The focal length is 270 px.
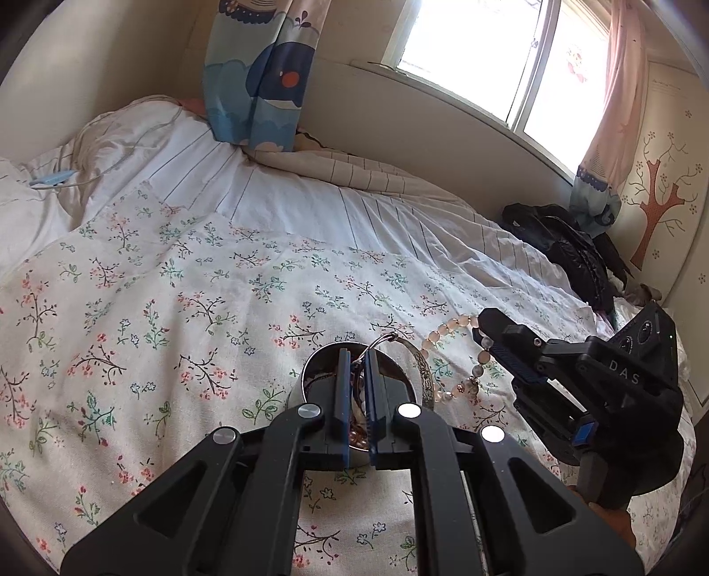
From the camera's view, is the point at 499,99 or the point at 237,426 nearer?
the point at 237,426

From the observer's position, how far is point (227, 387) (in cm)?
19.5

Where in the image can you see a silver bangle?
(423, 372)

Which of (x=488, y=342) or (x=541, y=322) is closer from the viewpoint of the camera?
(x=488, y=342)

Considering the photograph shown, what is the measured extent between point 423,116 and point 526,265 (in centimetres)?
63.2

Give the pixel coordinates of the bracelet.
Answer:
[443, 330]

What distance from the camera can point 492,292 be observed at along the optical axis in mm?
533

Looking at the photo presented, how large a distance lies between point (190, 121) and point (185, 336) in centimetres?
60.1

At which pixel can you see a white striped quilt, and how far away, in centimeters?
(310, 200), 60.5 centimeters

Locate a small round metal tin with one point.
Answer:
(310, 377)

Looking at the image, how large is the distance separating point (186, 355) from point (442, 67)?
1343mm

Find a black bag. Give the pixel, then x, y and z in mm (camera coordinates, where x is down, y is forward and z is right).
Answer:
(563, 248), at (-140, 739, 741)

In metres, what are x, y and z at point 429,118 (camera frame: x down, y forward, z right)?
(-0.627, 0.837, 0.286)

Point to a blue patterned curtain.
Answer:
(257, 75)

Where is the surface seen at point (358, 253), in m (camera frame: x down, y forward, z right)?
(-0.063, 0.483, 0.011)

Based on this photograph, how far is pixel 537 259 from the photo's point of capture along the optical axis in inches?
28.10

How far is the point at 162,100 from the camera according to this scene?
465 mm

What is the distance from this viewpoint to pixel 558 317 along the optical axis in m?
0.532

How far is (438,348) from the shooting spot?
30.3 centimetres

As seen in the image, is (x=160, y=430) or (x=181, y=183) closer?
(x=160, y=430)

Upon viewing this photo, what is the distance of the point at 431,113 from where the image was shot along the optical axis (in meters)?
0.828

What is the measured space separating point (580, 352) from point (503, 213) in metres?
1.153

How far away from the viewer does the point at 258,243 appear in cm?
40.0
